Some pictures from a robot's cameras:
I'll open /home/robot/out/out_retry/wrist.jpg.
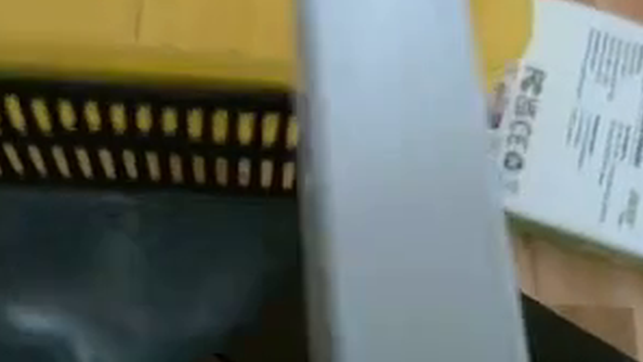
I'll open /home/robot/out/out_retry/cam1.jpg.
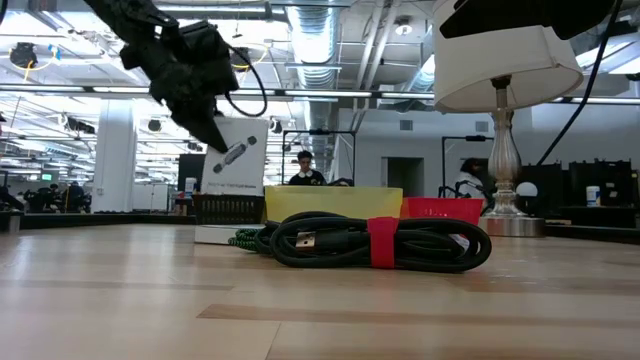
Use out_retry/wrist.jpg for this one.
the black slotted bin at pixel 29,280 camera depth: 0.215 metres.
